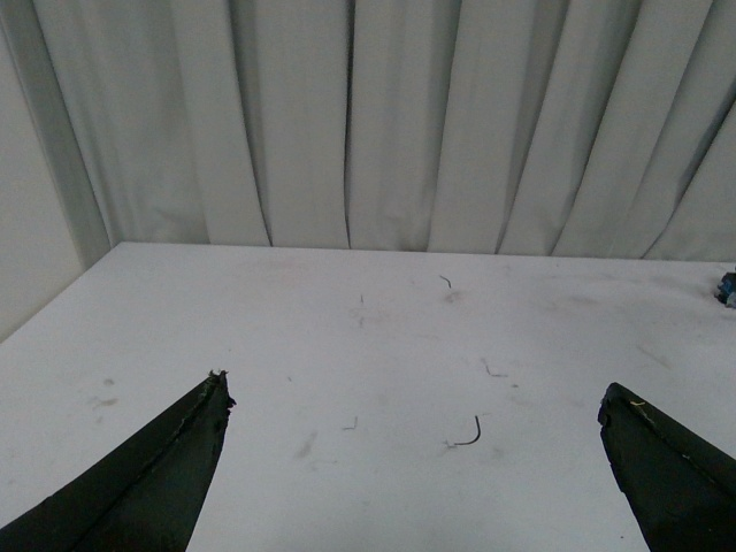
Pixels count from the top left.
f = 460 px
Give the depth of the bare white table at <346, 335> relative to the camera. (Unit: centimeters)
53.9 cm

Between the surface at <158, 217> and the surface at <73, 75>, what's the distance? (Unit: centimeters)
21.6 cm

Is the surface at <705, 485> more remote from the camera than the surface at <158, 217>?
no

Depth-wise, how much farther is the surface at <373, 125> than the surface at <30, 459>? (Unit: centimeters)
21.2 cm

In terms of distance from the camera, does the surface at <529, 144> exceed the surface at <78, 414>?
yes

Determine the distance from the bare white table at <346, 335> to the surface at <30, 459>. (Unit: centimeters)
31.5 cm

